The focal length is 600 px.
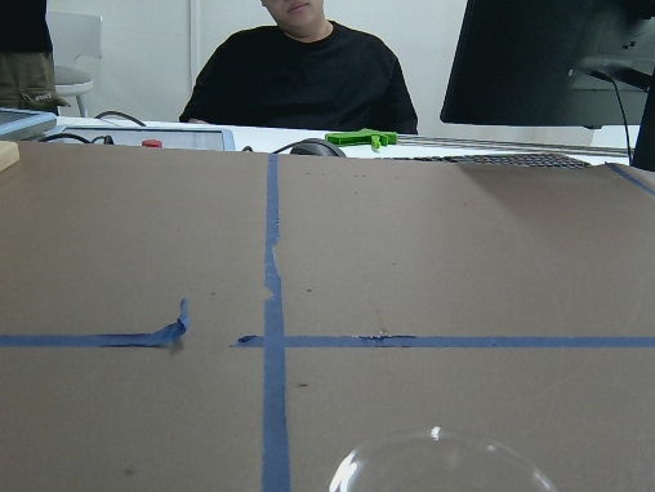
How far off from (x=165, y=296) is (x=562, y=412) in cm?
21.4

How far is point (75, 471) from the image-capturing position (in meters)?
0.208

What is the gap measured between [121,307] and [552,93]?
2.124 ft

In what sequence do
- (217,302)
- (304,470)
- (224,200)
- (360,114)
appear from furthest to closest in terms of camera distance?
(360,114)
(224,200)
(217,302)
(304,470)

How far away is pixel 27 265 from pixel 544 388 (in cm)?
29.8

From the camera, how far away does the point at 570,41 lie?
0.744m

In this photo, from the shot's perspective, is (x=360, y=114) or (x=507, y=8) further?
(x=360, y=114)

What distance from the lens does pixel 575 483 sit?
215 mm

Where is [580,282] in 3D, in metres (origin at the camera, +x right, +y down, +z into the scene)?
(0.170, 0.024, 0.392)

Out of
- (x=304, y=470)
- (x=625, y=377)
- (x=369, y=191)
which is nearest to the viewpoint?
(x=304, y=470)

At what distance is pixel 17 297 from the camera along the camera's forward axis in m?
0.323

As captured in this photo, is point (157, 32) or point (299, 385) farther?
point (157, 32)

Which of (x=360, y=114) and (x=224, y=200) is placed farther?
(x=360, y=114)

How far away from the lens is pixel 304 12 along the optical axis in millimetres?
1501

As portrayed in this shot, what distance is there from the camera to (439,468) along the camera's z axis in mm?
218

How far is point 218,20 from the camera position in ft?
7.818

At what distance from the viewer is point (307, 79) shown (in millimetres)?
1507

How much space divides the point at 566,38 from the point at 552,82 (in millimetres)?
54

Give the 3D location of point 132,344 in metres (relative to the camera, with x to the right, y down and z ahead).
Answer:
(-0.093, 0.047, 0.287)

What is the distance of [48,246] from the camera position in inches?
15.31

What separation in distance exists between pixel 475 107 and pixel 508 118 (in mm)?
58

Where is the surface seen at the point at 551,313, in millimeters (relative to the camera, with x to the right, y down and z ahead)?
(132, 40, 346)

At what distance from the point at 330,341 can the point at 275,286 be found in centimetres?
6.9
